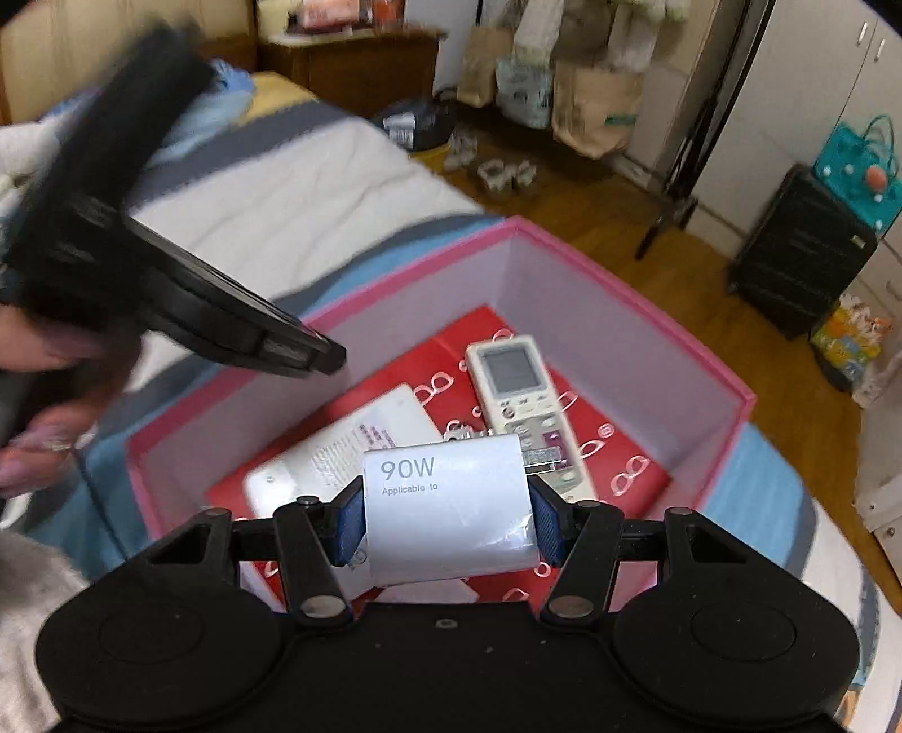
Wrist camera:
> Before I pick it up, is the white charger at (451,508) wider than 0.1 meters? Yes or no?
no
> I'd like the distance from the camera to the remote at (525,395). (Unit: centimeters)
Around 27.7 centimeters.
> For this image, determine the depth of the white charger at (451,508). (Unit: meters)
Approximately 0.118 meters.
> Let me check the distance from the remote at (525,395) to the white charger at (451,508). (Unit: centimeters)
17.0 centimeters
